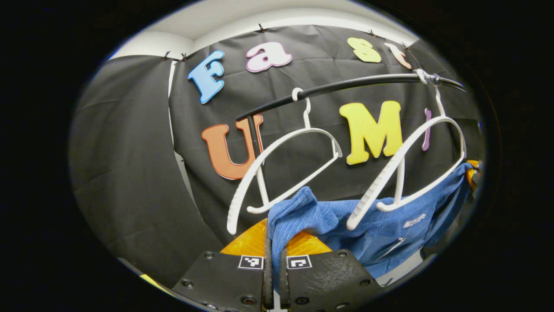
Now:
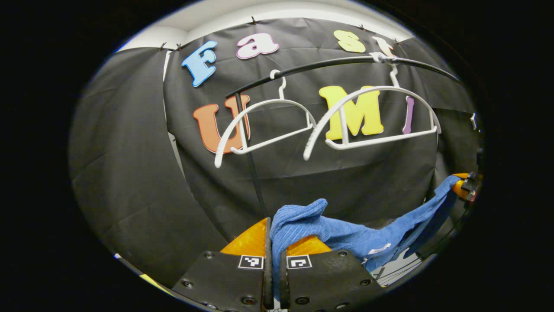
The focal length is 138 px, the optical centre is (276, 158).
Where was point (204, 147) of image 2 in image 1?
[214, 171]
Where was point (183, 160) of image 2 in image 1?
[192, 183]
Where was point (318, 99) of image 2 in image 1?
[338, 119]
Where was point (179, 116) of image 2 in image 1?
[186, 136]
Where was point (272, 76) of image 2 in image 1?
[294, 97]
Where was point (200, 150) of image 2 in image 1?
[210, 175]
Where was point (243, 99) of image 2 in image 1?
[256, 120]
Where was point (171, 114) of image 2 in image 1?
[178, 133]
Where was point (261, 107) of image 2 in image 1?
[276, 129]
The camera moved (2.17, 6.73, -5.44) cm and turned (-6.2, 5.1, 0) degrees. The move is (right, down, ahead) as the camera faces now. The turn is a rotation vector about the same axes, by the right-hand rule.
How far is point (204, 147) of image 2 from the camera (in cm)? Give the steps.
Same point in image 1: (214, 171)
Lens distortion: too large to triangulate
Depth by eye ≈ 63.6 cm
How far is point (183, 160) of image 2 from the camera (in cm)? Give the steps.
Same point in image 1: (192, 183)
Lens distortion: too large to triangulate
Depth by eye ≈ 65.4 cm
